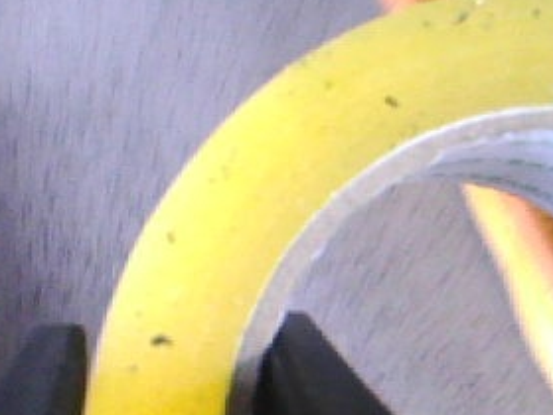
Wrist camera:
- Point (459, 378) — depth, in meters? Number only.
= 0.319
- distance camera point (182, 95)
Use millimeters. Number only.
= 368
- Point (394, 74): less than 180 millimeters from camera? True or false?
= true
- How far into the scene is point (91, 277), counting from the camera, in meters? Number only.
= 0.331
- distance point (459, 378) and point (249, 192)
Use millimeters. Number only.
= 232
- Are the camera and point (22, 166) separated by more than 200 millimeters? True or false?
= true
